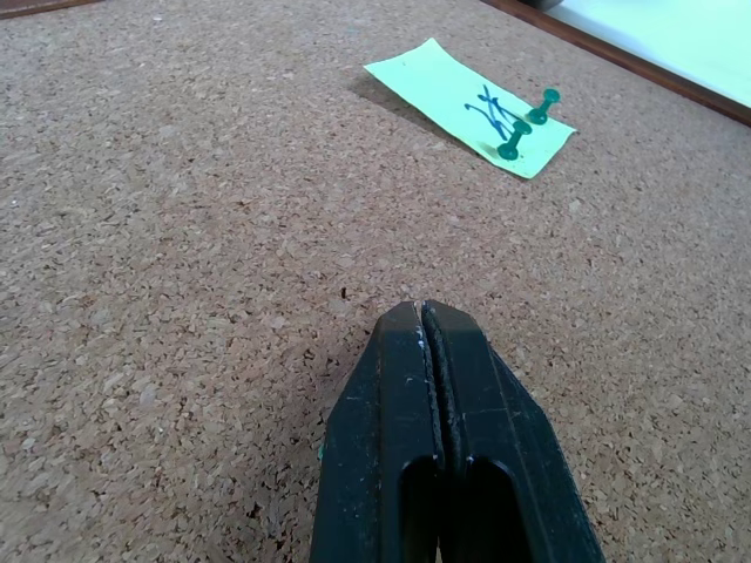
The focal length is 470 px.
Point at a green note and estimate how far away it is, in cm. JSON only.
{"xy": [475, 110], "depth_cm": 17.6}
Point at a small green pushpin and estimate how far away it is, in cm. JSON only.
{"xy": [538, 116], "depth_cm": 18.3}
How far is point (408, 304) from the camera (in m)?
0.103
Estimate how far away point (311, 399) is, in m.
0.094
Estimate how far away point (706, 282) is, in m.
0.145
